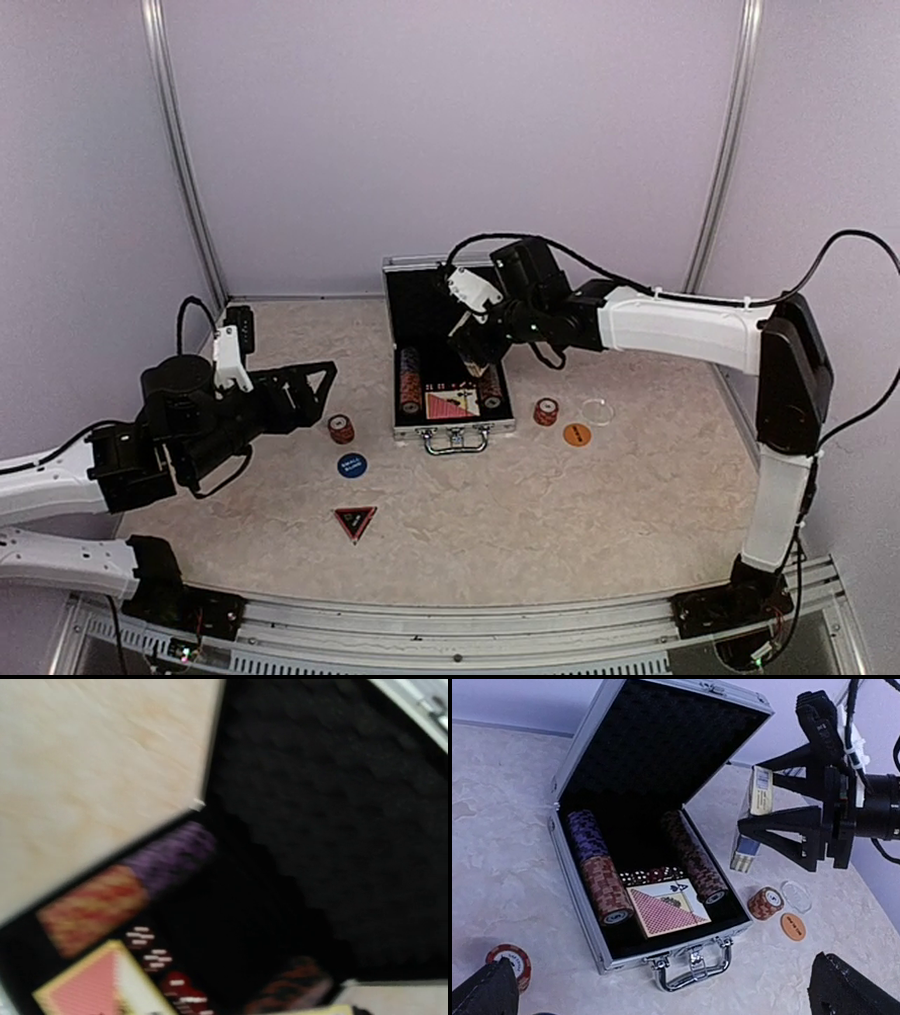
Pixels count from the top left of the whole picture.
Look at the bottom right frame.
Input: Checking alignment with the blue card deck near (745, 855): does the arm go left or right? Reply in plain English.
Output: Right for the blue card deck near (745, 855).
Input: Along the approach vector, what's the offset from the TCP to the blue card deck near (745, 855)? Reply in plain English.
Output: Roughly 21.5 centimeters ahead of the tips.
